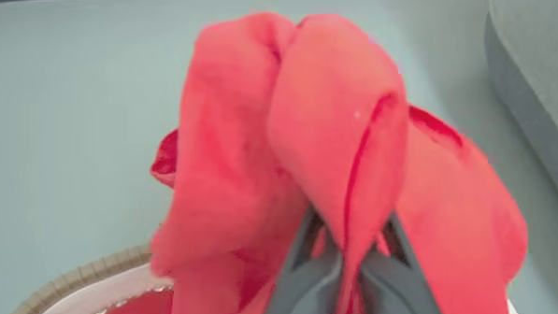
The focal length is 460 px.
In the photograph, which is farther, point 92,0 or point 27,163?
point 92,0

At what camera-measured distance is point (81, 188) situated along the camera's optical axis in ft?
1.53

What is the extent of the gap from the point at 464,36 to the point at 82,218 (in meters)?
0.54

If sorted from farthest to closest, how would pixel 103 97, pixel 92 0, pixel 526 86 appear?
pixel 92 0 > pixel 103 97 > pixel 526 86

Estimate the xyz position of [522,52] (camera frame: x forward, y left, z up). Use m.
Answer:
(0.451, -0.255, 0.110)

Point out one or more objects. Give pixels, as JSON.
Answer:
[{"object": "garment", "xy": [302, 114]}]

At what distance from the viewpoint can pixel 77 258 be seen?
431 millimetres

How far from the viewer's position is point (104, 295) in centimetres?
29.7

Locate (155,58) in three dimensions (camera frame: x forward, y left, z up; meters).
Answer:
(0.553, 0.141, 0.115)

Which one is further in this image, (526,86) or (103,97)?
(103,97)

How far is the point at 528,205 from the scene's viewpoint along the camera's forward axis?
0.50 m

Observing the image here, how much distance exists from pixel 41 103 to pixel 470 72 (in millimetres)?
520

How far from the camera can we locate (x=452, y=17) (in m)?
0.65

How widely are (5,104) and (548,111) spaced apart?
0.56m

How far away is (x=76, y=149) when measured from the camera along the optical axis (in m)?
0.49

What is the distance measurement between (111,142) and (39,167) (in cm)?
6.9

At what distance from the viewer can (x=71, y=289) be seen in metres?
0.28

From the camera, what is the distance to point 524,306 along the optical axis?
17.36 inches
